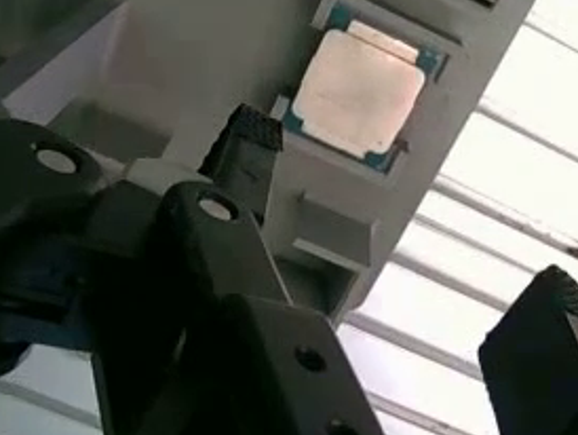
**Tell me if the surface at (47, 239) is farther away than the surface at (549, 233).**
No

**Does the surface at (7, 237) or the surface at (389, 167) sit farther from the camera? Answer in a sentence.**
I'd go with the surface at (389, 167).

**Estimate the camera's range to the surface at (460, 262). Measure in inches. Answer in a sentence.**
That's 15.0 inches.

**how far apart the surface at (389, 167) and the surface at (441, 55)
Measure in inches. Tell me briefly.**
approx 2.0 inches

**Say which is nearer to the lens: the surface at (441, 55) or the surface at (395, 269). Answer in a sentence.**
The closer one is the surface at (441, 55).

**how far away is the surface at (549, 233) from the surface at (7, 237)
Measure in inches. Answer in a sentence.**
I'd say 12.3 inches.

